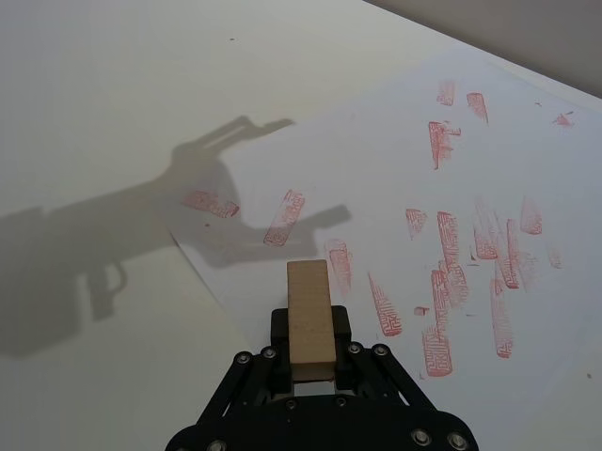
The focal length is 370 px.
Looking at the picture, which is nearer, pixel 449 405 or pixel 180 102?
pixel 449 405

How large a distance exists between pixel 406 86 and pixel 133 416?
257 millimetres

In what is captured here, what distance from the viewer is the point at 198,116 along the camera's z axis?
253 mm

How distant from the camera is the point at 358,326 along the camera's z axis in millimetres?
191

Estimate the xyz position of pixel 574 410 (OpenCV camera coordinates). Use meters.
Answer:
(0.124, 0.084, 0.167)

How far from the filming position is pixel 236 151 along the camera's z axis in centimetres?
24.0

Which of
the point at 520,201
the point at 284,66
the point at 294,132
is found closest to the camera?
the point at 520,201

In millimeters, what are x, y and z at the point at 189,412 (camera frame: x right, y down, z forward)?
(-54, 91, 179)

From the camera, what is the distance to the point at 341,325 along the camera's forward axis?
0.514 ft

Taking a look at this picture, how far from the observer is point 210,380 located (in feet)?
0.61

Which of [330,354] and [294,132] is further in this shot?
[294,132]

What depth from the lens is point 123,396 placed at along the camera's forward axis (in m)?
0.18

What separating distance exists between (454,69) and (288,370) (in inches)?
9.24

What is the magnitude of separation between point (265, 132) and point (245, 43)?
3.66 inches

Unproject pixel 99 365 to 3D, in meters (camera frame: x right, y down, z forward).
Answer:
(-0.105, 0.073, 0.192)

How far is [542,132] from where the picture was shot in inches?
9.11

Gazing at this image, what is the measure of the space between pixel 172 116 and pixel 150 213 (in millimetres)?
74

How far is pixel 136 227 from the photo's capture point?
0.22 m

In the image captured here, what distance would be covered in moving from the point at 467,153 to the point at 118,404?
0.786ft

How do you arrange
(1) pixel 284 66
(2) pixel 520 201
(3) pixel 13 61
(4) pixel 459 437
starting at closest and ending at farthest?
(4) pixel 459 437
(2) pixel 520 201
(1) pixel 284 66
(3) pixel 13 61

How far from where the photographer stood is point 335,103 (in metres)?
0.25

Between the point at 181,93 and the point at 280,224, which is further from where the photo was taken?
the point at 181,93
